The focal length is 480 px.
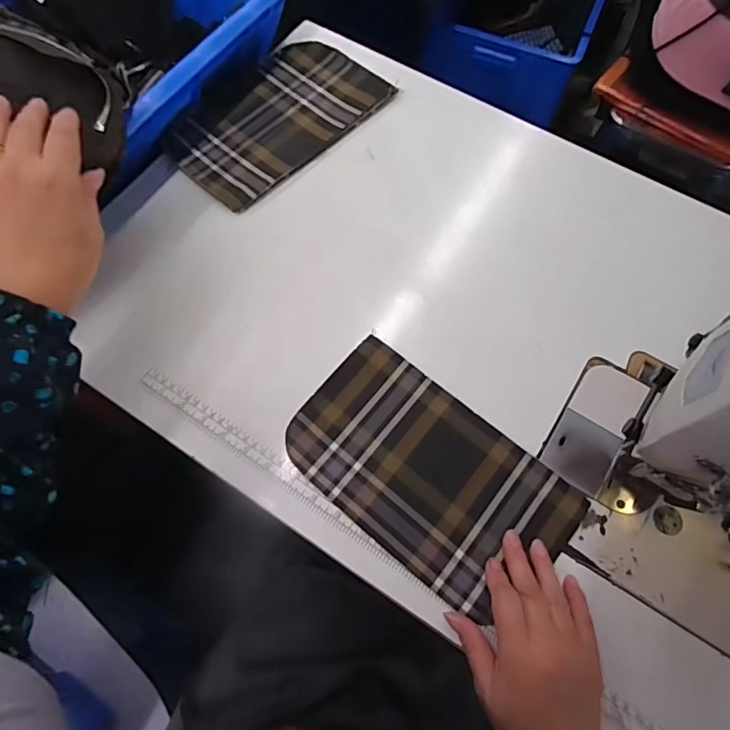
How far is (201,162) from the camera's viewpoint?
0.546 metres

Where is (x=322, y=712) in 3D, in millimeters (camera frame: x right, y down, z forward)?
(-44, 363, 478)

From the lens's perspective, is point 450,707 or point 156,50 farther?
point 156,50

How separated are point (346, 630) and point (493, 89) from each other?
1.107 metres

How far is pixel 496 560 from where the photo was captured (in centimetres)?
38.8

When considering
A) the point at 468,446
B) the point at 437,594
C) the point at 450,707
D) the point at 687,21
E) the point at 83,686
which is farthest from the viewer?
the point at 687,21

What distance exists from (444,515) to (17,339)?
33.9 centimetres

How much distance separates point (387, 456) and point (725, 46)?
3.015ft

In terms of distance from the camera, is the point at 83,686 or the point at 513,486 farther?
the point at 83,686

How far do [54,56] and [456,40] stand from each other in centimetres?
89.8

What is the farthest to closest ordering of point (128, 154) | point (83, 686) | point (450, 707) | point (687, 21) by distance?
1. point (687, 21)
2. point (83, 686)
3. point (128, 154)
4. point (450, 707)

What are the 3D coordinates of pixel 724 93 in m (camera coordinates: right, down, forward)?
(0.630, -0.473, 0.872)

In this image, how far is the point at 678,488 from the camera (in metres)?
0.340

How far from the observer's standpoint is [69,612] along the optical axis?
2.181 ft

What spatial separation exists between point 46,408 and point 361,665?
41.6cm

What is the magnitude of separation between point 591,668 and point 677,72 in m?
0.996

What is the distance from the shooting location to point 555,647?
32.6cm

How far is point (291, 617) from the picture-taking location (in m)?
0.530

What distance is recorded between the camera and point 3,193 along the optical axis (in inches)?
12.09

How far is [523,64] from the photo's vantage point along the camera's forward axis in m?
1.044

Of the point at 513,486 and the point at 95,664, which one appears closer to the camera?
the point at 513,486

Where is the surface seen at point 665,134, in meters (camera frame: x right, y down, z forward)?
(0.594, -0.452, 0.978)

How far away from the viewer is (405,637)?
0.519m
